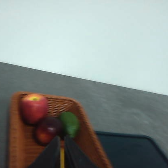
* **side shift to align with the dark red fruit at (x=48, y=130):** left 32 millimetres
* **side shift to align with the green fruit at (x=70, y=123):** right 18 millimetres
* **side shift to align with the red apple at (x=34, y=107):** left 68 millimetres
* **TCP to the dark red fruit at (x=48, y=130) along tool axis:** 243 millimetres
